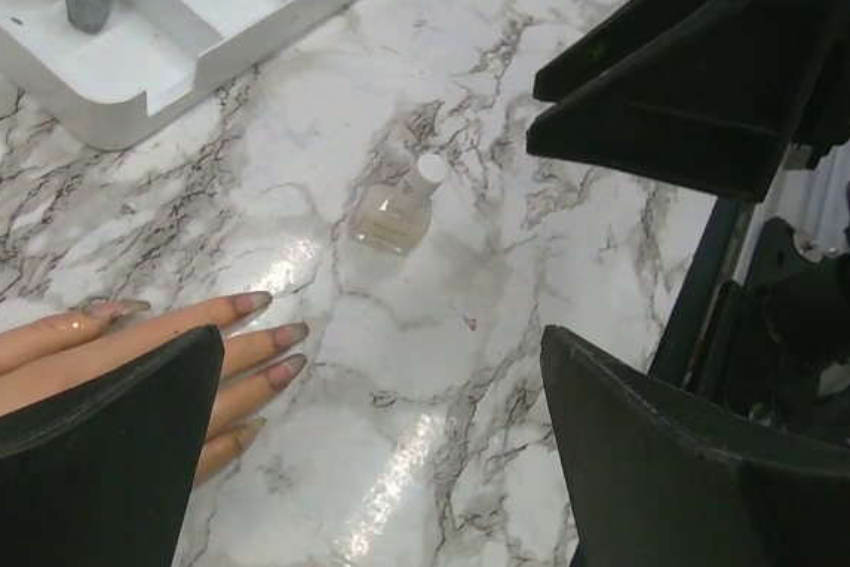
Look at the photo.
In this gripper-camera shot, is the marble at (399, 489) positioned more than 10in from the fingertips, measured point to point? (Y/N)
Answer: N
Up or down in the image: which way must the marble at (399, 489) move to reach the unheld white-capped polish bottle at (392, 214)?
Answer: up
